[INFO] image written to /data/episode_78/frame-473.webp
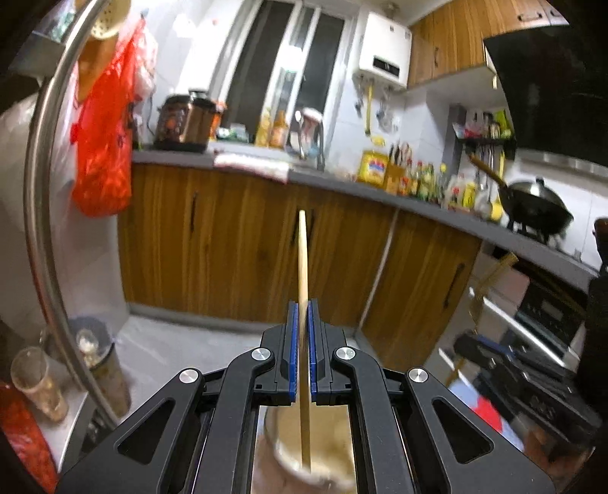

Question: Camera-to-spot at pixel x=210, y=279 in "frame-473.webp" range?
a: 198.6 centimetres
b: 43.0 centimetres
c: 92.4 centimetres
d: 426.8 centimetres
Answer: c

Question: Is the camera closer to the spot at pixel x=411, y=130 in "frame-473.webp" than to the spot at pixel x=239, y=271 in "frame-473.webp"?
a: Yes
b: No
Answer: b

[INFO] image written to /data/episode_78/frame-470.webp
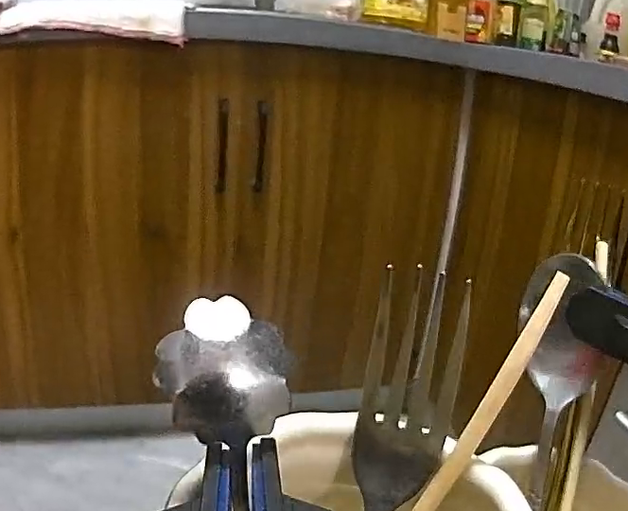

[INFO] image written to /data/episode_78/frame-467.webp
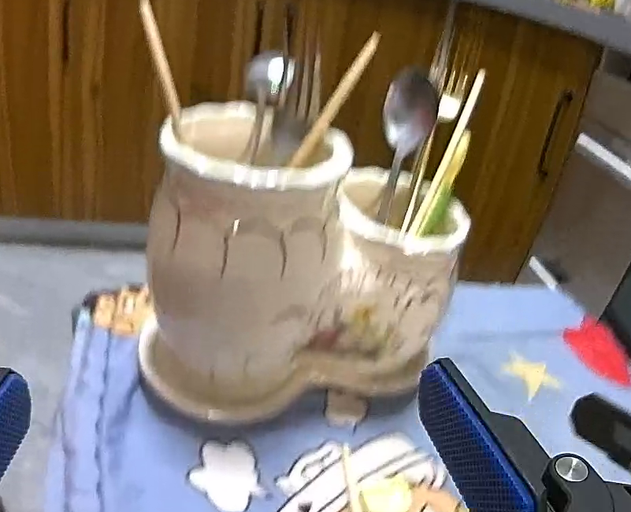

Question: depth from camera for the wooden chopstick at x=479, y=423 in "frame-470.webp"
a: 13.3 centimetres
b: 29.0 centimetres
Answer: a

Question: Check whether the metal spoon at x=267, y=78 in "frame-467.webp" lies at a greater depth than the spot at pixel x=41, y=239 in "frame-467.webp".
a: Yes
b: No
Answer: b

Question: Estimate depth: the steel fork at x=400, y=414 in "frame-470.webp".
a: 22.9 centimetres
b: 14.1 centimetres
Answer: b

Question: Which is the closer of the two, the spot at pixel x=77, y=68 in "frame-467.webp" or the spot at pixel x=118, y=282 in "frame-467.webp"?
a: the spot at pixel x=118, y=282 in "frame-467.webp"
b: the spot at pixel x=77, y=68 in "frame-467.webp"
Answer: b

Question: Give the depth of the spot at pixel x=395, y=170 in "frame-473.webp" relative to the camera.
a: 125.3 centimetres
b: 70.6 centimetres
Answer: a

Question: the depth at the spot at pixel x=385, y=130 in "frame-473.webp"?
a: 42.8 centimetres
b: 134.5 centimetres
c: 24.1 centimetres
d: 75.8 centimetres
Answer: b

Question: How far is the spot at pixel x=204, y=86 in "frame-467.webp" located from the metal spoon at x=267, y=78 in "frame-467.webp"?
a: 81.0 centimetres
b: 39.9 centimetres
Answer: a

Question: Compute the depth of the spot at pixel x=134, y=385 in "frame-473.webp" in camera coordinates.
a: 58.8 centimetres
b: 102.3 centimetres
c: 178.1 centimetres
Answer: a

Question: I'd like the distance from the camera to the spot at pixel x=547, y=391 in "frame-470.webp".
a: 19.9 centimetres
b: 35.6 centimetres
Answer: a

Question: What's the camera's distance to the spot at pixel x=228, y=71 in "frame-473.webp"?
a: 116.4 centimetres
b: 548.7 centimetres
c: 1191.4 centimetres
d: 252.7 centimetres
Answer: a

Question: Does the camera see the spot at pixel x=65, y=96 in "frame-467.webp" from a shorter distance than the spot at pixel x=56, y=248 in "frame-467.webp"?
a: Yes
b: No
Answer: a

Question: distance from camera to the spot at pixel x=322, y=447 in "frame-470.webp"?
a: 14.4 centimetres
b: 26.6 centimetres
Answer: a

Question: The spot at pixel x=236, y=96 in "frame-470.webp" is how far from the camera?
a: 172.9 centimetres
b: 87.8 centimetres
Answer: b

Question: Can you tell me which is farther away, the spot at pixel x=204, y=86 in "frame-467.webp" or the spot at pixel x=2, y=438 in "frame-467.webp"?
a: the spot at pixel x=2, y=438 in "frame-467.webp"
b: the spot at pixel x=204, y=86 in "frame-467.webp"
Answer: b

